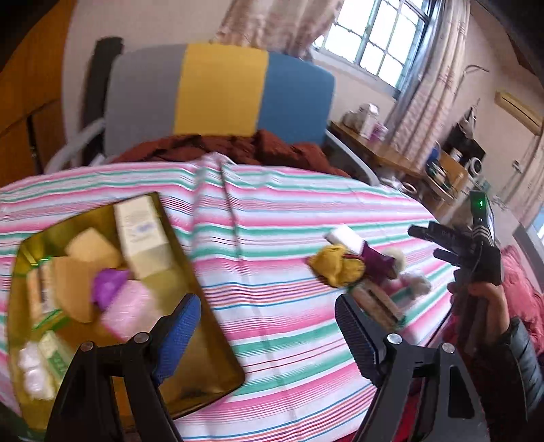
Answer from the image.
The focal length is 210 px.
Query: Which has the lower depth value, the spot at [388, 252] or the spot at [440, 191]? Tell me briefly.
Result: The spot at [388, 252].
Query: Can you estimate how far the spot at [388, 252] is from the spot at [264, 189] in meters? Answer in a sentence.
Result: That's roughly 0.273 m.
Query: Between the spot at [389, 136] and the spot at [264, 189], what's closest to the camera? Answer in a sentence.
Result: It's the spot at [264, 189].
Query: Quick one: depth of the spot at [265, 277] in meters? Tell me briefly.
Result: Around 0.277 m.
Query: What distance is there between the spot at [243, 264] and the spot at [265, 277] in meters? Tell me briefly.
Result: 0.035 m
